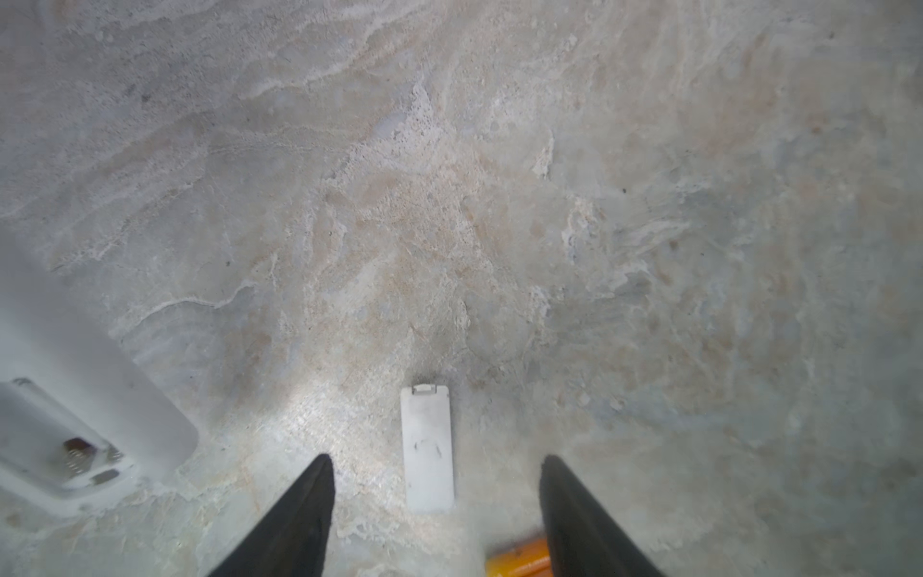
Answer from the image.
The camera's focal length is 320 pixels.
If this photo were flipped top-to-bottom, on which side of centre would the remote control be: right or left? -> left
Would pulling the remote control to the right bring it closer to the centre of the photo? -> yes
